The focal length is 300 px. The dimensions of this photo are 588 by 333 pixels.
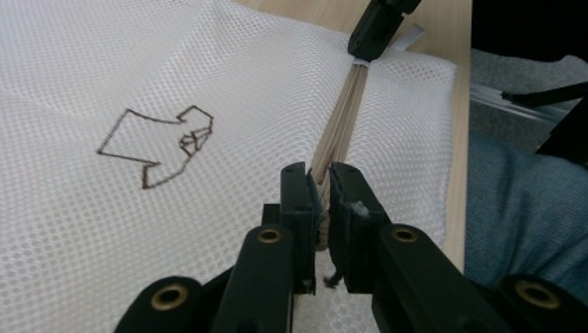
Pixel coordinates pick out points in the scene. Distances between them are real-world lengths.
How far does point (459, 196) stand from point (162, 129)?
0.641ft

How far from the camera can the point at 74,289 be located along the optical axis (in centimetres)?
14.2

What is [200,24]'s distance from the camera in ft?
0.773

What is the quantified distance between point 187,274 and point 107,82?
0.478 feet

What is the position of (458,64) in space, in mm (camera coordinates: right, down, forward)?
(142, -88, 258)

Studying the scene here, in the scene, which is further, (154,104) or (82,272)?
(154,104)

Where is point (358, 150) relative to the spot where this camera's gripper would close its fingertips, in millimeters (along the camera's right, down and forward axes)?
(32, -18, 81)

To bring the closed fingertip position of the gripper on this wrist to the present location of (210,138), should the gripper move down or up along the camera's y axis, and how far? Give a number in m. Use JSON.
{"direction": "up", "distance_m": 0.026}

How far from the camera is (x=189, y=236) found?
0.161 meters

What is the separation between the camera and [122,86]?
20.5 centimetres

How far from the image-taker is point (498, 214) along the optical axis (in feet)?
0.837

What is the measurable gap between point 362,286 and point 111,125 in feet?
0.598

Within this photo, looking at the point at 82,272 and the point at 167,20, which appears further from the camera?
the point at 167,20

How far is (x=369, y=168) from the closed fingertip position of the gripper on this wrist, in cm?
8.3

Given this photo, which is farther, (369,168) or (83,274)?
(369,168)

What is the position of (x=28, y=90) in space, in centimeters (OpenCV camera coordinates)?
(-17.4, -5.0, 19.5)

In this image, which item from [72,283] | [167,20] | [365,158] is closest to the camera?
[72,283]

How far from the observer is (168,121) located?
0.195 metres

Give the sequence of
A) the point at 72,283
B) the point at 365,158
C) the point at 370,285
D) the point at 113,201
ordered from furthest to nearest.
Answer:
the point at 365,158 → the point at 113,201 → the point at 72,283 → the point at 370,285

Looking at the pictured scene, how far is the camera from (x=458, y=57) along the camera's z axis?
26.3cm

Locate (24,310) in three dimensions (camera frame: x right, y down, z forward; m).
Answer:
(-0.122, 0.065, 0.136)

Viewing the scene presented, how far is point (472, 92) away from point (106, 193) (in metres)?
1.424

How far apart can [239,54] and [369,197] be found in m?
0.186

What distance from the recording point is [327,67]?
0.231m

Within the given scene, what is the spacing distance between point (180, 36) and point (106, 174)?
0.119 meters

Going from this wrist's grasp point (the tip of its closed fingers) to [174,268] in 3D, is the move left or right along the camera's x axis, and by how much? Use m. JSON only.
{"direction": "left", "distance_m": 0.070}

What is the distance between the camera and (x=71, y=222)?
15.8 centimetres
